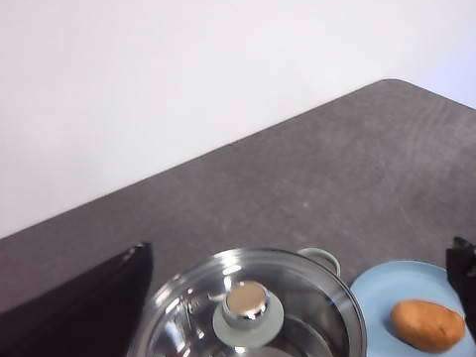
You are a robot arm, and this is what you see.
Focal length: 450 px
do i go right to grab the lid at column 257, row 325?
no

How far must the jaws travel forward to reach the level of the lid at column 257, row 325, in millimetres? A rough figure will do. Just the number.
238

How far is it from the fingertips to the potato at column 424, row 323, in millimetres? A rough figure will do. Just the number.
35

